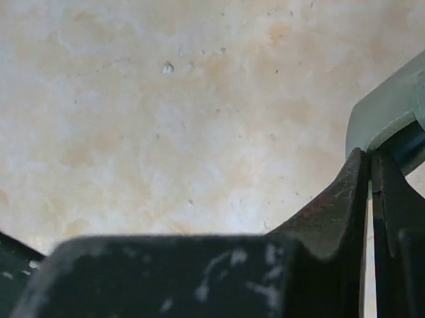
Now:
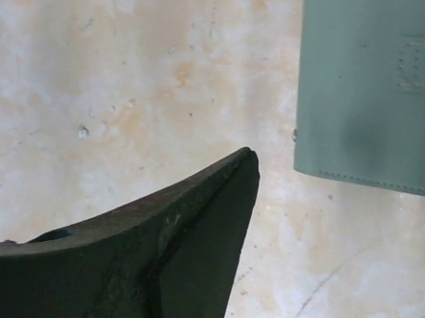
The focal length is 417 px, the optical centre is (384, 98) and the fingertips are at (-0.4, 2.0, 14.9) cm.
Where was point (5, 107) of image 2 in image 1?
[97, 32]
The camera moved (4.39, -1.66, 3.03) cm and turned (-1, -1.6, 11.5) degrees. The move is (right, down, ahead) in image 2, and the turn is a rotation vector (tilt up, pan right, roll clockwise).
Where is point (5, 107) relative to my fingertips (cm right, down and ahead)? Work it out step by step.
Match in image 1: (97, 32)
Lens distortion: small
Without the rotation = (97, 32) rotated by (1, 1.6, -11.5) degrees = (105, 82)
Disparity in x = 105 - 5 = 100 px
Pixels from centre = 105 - 384 = -279 px
Depth = (focal length * move right - pixels from centre * move ahead) / disparity = (417 * 4.39 - (-279) * 3.03) / 100 = (1830.63 - (-845.37)) / 100 = 2676 / 100 = 26.8 cm
Right of the camera ~ -24.8 cm
Down from the camera ~ 0.5 cm
From the fingertips = (right, down, depth) - fingertips = (-24.8, 0.5, 26.8) - (-0.4, 2.0, 14.9) = (-24.4, -1.5, 11.9) cm
Between the fingers? no
